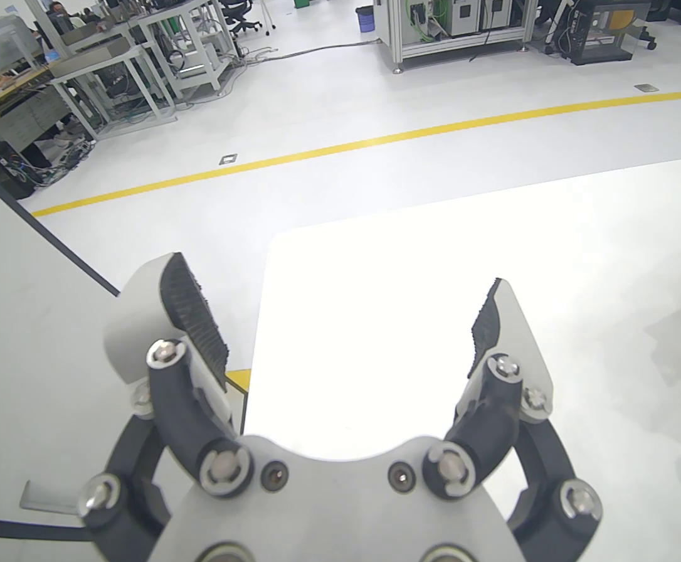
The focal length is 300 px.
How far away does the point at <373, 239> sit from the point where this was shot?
Maybe 45.4 centimetres.
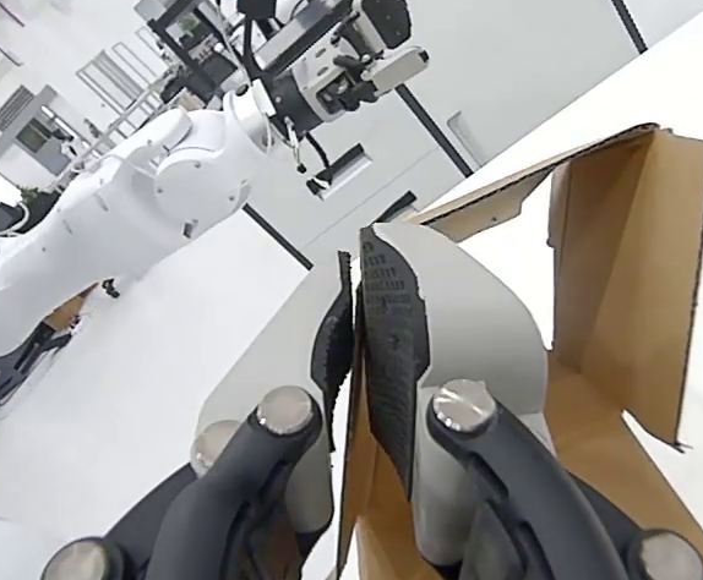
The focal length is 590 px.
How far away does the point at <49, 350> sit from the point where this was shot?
Maybe 474.5 centimetres.
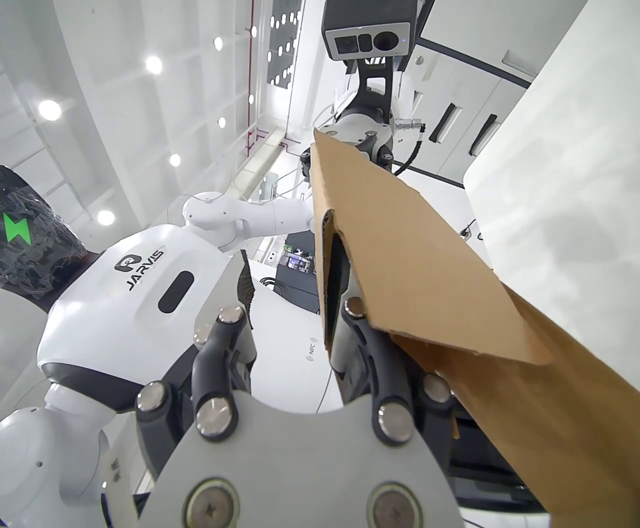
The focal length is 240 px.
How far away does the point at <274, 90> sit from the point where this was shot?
Maybe 622.6 centimetres.
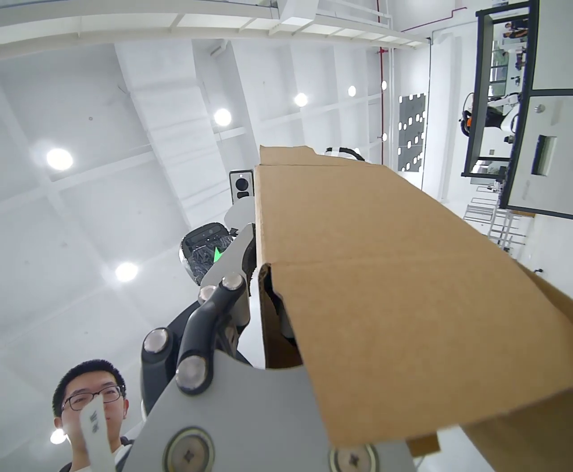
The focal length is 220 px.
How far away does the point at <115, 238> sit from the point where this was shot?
Maybe 345.2 centimetres.
